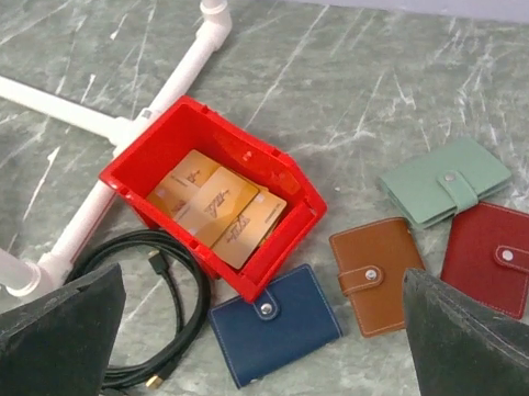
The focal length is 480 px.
### Suppose the left side of the image were blacked out. Would the brown wallet be hidden?
no

### Which way should the brown wallet slide to reach the farther side edge of the photo, left or right?
left

